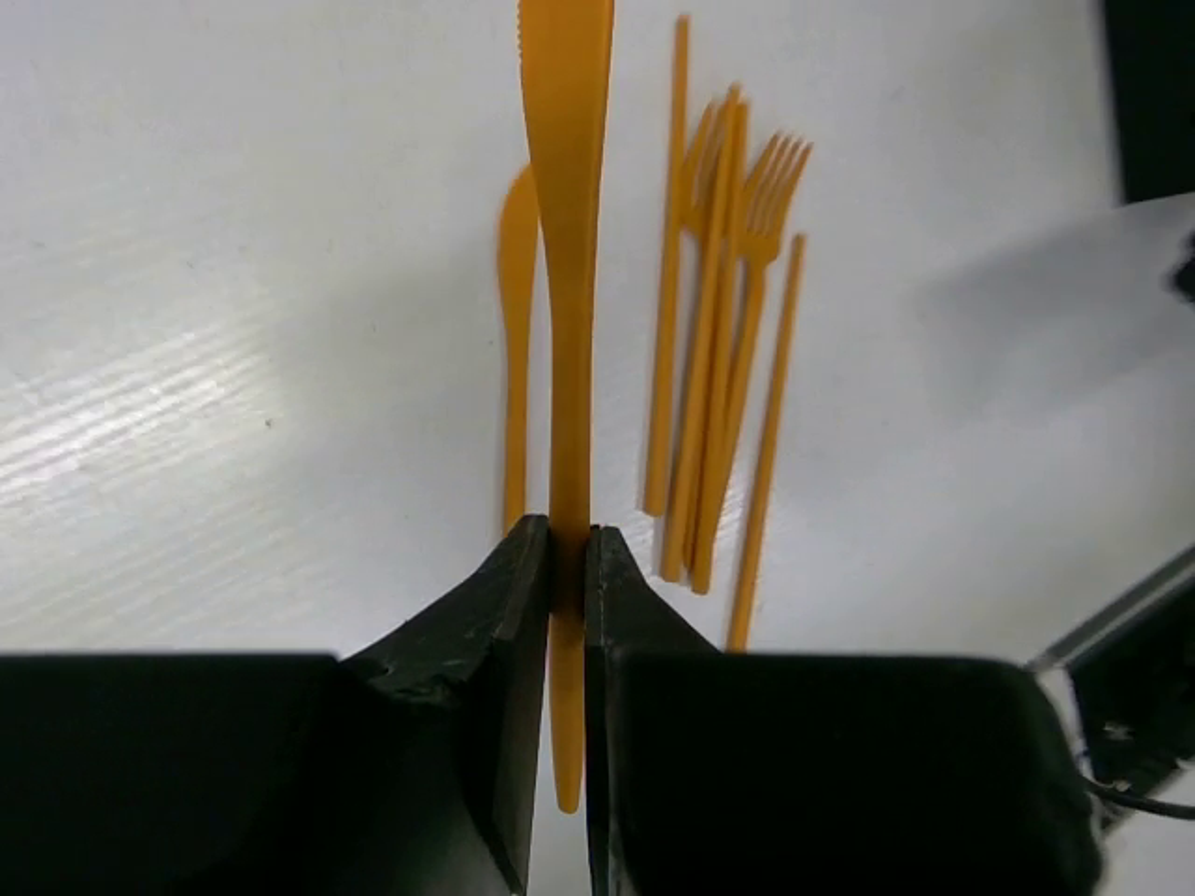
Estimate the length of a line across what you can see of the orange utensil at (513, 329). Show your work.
Real span ~ 12.6 cm
Opposite edges: (504, 525), (521, 173)
Span in the image = sqrt((521 - 504)**2 + (525 - 173)**2) = 352 px
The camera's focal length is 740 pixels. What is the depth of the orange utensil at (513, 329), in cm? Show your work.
Distance = focal length * real span / span in the image = 740 * 12.6 / 352 = 26.5 cm
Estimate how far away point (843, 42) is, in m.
0.297
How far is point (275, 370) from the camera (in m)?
0.237
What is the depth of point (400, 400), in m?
0.252
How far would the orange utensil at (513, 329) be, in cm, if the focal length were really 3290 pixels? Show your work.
Distance = focal length * real span / span in the image = 3290 * 12.6 / 352 = 117.8 cm
